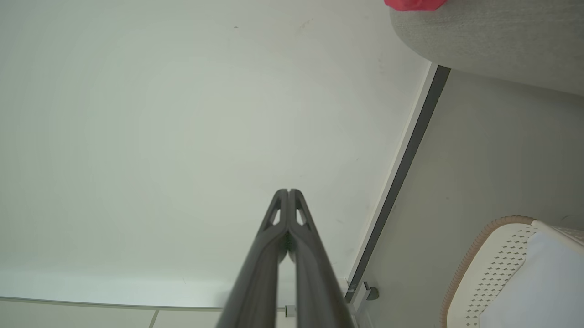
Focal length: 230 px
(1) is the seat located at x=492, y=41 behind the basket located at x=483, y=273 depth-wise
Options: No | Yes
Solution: No
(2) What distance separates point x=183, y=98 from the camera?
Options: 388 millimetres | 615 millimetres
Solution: 615 millimetres
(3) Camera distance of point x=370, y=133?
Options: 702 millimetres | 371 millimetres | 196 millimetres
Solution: 702 millimetres
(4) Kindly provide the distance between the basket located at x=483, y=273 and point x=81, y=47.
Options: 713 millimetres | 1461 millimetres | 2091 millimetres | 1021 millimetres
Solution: 1021 millimetres
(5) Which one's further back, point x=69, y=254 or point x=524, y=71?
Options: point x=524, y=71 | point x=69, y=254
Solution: point x=69, y=254
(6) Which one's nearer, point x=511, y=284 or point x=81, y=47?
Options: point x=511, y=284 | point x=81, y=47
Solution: point x=511, y=284
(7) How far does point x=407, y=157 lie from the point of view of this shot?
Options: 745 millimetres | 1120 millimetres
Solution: 745 millimetres
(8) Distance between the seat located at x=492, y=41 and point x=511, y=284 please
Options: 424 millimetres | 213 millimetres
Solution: 424 millimetres
